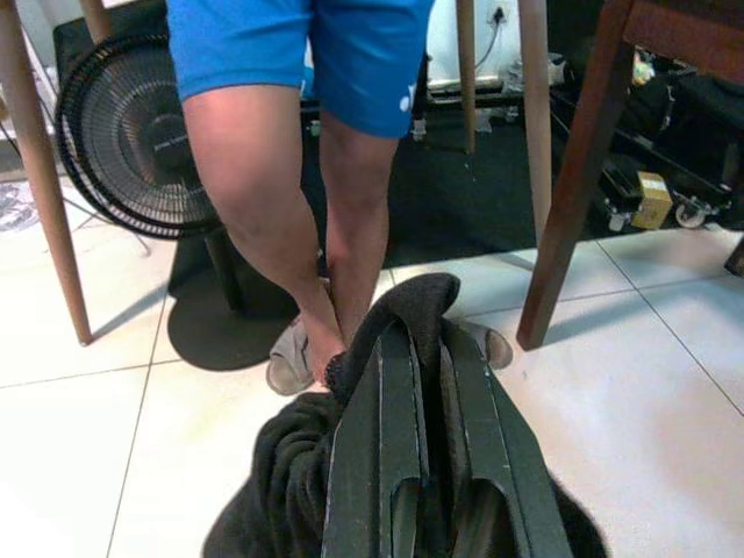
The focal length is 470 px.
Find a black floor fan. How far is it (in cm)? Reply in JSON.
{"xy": [124, 151], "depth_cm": 73.7}
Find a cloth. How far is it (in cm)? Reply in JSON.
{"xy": [228, 43], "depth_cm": 45.5}
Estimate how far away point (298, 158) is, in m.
0.55
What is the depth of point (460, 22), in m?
1.17
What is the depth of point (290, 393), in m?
0.89
